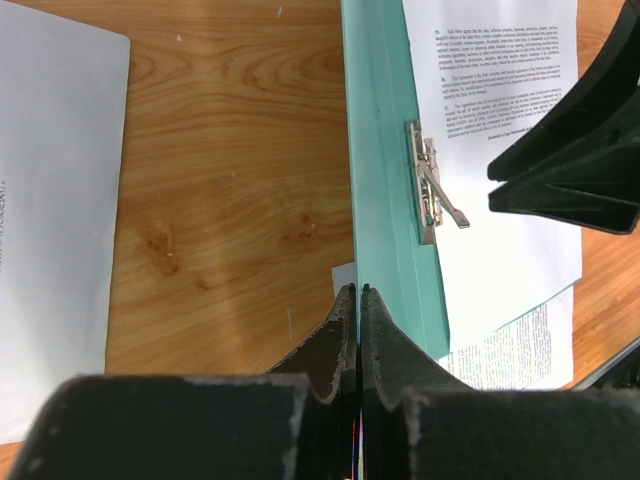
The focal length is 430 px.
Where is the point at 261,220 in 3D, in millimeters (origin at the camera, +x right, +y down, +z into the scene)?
(-36, -12, 279)

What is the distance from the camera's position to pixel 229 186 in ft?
0.875

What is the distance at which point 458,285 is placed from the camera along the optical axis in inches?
14.36

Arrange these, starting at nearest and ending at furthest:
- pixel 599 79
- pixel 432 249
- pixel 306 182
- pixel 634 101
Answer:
1. pixel 634 101
2. pixel 599 79
3. pixel 306 182
4. pixel 432 249

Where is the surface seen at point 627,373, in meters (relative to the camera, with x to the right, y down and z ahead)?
(0.407, 0.177, 0.528)

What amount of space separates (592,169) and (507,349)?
0.802 feet

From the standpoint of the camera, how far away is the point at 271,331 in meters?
0.291

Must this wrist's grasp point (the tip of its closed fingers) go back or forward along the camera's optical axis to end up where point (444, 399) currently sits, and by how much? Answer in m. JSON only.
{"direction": "back", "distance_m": 0.116}

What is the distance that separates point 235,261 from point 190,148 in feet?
0.235

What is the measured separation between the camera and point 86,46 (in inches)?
8.88

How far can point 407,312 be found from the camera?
1.115 ft

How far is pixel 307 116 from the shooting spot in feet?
0.931

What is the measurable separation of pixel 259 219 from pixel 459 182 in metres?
0.173

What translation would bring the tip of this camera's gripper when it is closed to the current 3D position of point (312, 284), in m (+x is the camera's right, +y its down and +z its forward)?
(-0.018, 0.012, 0.153)

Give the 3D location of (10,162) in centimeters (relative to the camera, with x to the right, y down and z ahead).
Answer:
(-14.5, -3.7, 21.8)

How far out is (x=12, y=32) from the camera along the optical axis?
212 mm

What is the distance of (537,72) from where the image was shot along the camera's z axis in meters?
0.380

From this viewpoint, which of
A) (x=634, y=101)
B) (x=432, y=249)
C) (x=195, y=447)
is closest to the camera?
(x=195, y=447)

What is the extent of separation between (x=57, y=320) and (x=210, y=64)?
160mm

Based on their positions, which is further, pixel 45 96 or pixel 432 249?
pixel 432 249

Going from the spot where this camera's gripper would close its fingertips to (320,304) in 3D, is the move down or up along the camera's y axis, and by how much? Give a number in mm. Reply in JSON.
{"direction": "down", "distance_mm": 27}

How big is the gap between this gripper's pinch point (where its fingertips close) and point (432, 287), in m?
0.218

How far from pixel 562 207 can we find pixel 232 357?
22.4 centimetres

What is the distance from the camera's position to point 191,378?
3.5cm

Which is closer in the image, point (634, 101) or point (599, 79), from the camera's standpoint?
point (634, 101)

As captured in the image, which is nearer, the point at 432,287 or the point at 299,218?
the point at 299,218

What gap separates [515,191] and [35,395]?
0.283 meters
